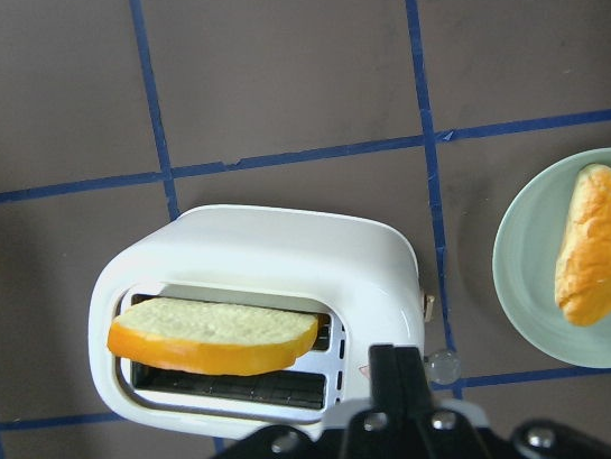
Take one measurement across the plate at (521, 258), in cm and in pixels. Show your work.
Physical size ≈ 20.4 cm
Edges: (602, 148), (602, 367)
Apparent size = 367 − 148 = 219 px
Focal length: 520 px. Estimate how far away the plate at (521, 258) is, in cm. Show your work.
Depth = focal length × physical size / apparent size = 520 × 20.4 / 219 = 48.4 cm
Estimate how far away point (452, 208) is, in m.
0.479
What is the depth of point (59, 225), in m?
0.503
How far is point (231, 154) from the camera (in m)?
0.482
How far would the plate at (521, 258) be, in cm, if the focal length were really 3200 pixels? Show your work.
Depth = focal length × physical size / apparent size = 3200 × 20.4 / 219 = 298.1 cm
